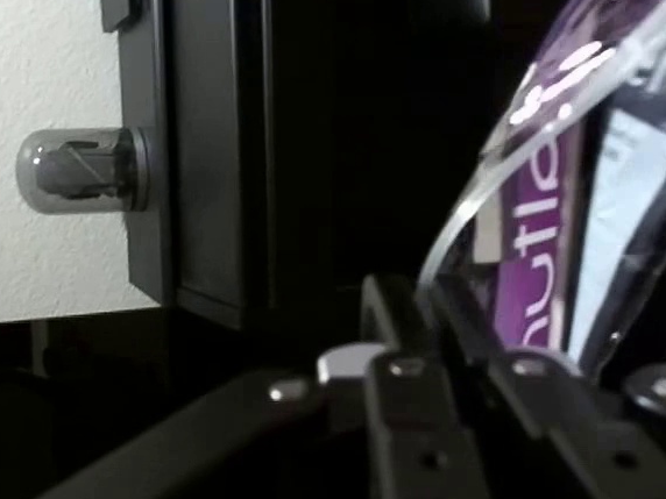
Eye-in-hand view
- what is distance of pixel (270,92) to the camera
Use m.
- 1.016 m.
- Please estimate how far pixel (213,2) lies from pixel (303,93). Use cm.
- 15.2 cm.
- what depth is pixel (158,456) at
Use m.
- 0.104 m.
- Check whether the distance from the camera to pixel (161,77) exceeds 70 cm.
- Yes.
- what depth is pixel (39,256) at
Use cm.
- 130.0 cm.
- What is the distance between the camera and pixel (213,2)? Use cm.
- 101.9 cm.
